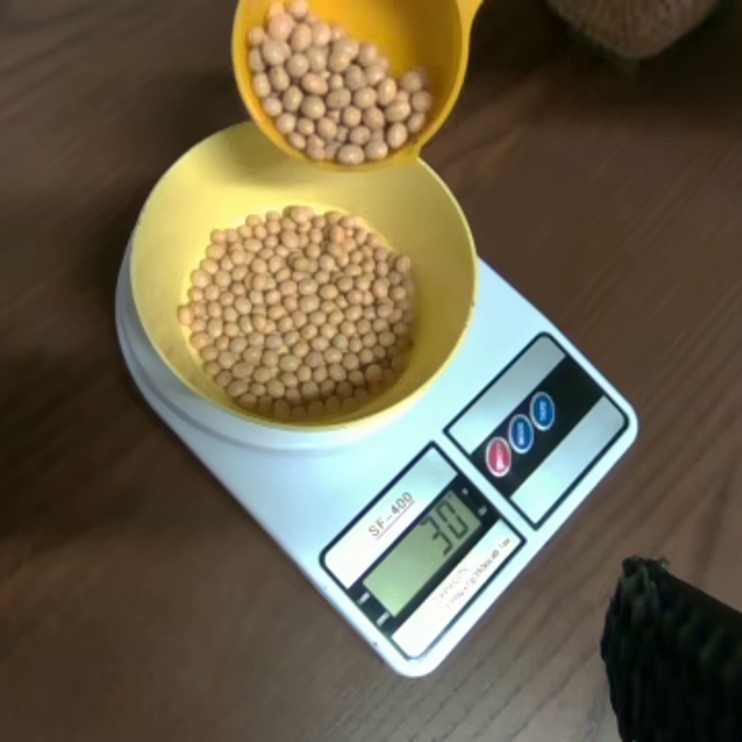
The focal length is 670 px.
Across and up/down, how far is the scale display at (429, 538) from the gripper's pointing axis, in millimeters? It's 52 millimeters to the right and 104 millimeters down in the gripper's frame.
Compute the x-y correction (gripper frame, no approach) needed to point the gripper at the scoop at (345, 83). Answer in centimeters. To line the gripper up with the scoop at (345, 83) in its own frame, it should move 1.4 centimeters to the right and 6.2 centimeters up.
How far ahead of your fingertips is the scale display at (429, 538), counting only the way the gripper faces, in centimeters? Something like 13.9 centimeters.
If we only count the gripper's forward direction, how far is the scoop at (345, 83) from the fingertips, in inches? 5.8 inches.
